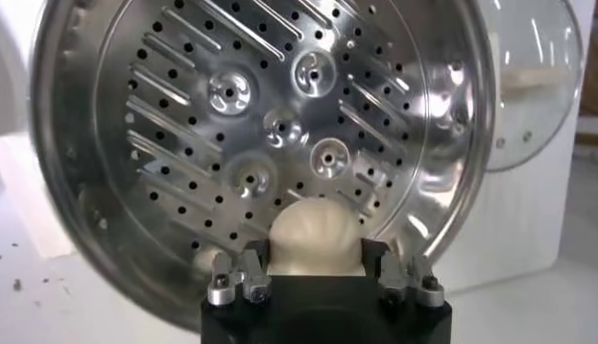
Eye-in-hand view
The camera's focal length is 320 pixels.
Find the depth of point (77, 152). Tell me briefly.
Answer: Close to 7.8 in.
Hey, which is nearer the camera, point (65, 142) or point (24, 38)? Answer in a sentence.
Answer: Point (65, 142) is the nearer one.
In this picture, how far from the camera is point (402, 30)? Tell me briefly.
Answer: Estimated at 10.9 in.
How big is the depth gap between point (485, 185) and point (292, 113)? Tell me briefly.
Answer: 10.3 in behind.
